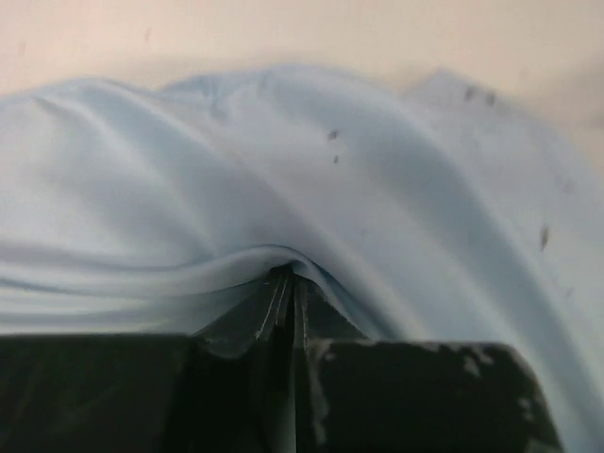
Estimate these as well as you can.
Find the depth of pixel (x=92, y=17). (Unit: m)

0.227 metres or so.

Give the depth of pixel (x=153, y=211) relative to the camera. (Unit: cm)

I'd estimate 16.9 centimetres.

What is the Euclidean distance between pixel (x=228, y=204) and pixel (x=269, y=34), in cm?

13.8 centimetres

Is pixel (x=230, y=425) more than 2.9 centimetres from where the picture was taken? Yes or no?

yes

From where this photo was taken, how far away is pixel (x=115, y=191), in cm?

17.1 centimetres or so.

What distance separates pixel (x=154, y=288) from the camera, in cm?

I'd estimate 15.7 centimetres.

